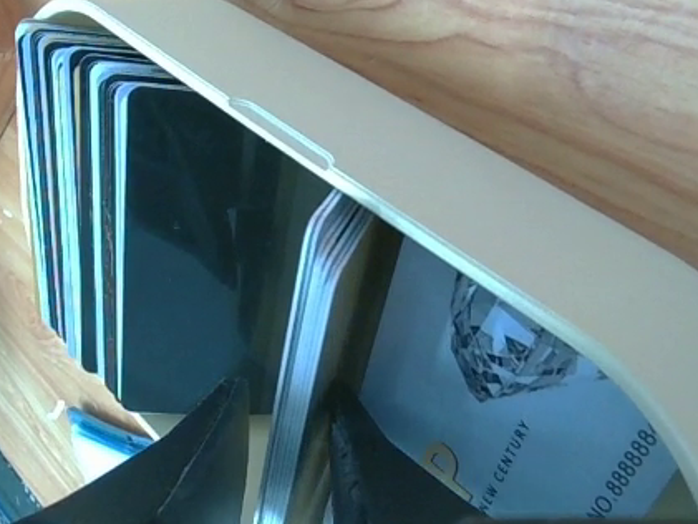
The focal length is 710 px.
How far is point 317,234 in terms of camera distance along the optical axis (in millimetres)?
118

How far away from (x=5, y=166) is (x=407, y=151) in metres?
0.253

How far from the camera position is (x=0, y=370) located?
0.410 meters

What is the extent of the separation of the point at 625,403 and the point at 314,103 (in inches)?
2.86

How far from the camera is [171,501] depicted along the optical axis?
0.081 metres

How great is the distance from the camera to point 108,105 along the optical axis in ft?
0.478

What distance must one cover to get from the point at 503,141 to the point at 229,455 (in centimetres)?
7.8

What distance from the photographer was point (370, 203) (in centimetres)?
10.8

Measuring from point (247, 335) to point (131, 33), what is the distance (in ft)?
0.236

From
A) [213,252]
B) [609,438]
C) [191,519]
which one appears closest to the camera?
[191,519]

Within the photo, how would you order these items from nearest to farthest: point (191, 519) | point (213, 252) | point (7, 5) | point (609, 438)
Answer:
point (191, 519) → point (609, 438) → point (213, 252) → point (7, 5)

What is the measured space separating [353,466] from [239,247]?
7.7 cm

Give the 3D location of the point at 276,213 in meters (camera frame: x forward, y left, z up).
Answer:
(0.158, 0.016, 0.011)

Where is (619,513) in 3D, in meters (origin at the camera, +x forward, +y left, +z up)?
(0.107, -0.041, -0.038)

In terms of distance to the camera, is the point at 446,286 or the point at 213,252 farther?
the point at 213,252

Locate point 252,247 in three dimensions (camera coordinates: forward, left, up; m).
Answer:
(0.161, 0.022, 0.003)

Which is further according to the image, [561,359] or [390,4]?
[390,4]

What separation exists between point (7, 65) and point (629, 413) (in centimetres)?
24.1

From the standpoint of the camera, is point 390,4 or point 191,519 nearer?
point 191,519

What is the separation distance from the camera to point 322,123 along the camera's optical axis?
0.407 feet

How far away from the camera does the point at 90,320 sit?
0.580ft

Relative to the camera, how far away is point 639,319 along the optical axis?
97 millimetres

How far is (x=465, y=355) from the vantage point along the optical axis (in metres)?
0.120
